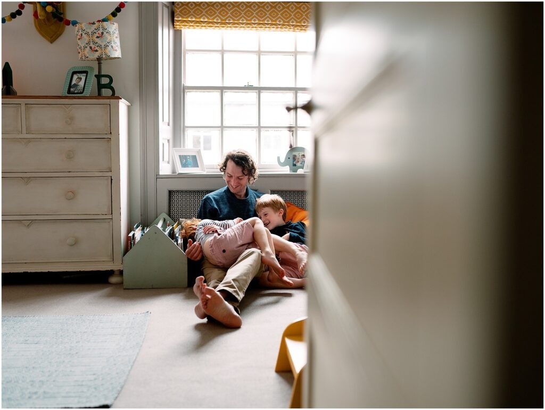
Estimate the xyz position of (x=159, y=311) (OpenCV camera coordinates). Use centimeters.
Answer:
(-54, 51, 246)

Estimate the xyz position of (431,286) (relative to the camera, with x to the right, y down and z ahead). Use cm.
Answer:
(11, 5, 34)

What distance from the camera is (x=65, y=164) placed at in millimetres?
3000

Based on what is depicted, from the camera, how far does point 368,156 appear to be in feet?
1.66

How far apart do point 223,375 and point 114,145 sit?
182 centimetres

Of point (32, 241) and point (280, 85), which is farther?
point (280, 85)

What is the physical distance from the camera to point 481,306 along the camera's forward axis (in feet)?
0.92

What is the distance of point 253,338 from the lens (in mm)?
2045

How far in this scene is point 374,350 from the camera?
47 centimetres

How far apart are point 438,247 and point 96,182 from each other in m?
2.95

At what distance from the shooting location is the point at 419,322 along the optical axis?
36 cm

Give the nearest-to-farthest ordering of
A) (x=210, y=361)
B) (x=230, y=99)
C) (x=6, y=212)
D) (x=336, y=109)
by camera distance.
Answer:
1. (x=336, y=109)
2. (x=210, y=361)
3. (x=6, y=212)
4. (x=230, y=99)

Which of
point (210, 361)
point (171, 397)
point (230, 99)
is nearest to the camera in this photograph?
point (171, 397)

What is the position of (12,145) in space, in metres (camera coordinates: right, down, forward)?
(-1.52, -0.35, 2.96)

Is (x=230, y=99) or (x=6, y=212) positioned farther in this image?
(x=230, y=99)

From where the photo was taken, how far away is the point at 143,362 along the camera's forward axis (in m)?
1.79

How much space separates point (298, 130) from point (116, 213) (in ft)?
5.31

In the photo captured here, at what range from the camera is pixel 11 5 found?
3305 mm

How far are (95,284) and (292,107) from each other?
8.41 ft

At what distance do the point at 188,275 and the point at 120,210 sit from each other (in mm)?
572

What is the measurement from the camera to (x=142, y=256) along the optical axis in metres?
2.91

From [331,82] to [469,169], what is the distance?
0.44m

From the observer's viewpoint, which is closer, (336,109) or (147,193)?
(336,109)
